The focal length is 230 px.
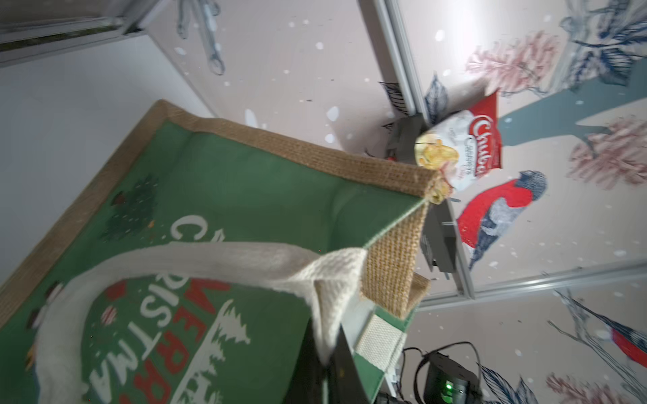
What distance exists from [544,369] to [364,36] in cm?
105.4

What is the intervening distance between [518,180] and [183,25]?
867 mm

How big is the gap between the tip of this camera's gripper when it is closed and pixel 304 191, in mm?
56

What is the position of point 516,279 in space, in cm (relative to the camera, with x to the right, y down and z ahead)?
(74.3, 29.5, 86.6)

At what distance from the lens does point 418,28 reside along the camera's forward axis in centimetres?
42.4

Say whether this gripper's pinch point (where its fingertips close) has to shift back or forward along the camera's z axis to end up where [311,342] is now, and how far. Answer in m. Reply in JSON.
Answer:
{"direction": "back", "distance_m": 0.020}

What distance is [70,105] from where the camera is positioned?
0.976 feet

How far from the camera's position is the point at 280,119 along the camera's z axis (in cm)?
56.1

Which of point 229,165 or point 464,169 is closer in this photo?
point 229,165

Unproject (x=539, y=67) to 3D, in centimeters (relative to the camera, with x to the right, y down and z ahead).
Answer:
(43.2, -24.3, 45.0)

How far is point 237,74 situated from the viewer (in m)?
0.501

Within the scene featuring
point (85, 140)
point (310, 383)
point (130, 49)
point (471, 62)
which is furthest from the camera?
point (471, 62)

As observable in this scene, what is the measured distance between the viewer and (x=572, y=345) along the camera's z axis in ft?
2.365

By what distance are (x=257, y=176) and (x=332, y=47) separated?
435mm

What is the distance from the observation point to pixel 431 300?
973 mm

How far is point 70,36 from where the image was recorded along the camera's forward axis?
0.356 m

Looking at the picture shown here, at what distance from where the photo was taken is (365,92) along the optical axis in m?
0.507

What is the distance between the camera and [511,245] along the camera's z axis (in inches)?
29.87

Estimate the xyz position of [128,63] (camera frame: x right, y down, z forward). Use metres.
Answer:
(-0.327, -0.213, 0.383)

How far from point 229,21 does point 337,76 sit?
0.232 metres

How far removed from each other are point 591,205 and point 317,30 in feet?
2.799

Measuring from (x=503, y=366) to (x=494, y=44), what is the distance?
915 mm

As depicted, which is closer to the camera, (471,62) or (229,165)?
(229,165)

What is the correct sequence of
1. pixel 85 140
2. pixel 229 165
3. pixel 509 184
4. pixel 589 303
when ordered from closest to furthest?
1. pixel 229 165
2. pixel 85 140
3. pixel 509 184
4. pixel 589 303

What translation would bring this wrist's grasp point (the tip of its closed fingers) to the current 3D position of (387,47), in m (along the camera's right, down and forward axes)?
(0.130, -0.328, 0.354)

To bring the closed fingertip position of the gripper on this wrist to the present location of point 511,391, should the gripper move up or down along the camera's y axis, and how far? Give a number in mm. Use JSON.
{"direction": "down", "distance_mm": 530}

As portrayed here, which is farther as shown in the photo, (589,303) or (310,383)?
(589,303)
